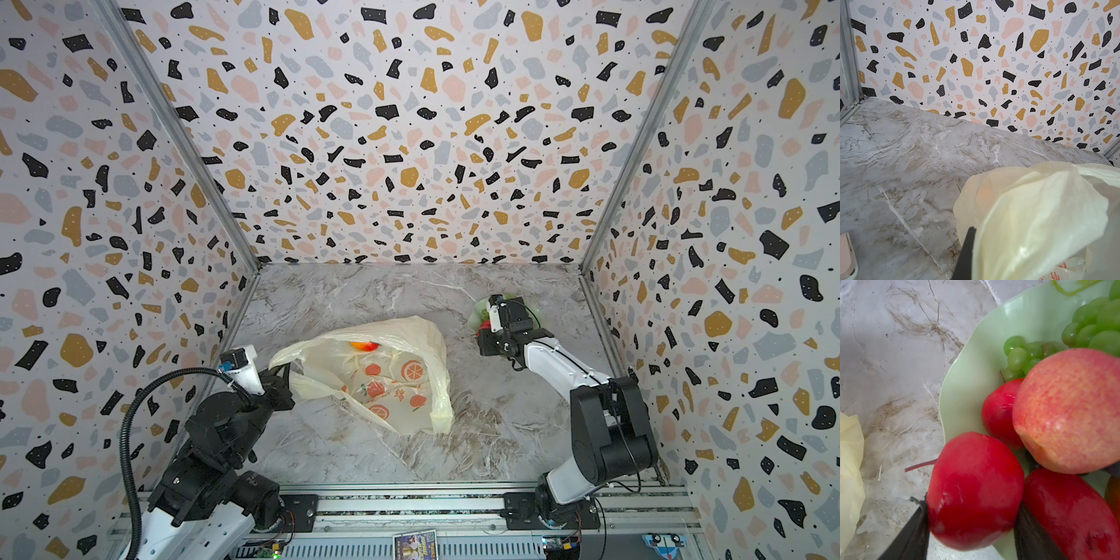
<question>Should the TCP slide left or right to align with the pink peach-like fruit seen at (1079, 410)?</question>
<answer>right</answer>
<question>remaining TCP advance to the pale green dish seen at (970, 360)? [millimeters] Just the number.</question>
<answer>83</answer>
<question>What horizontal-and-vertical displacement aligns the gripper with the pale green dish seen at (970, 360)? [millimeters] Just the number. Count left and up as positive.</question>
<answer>(3, 69)</answer>
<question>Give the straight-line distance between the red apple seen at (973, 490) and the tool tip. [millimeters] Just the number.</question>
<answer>28</answer>
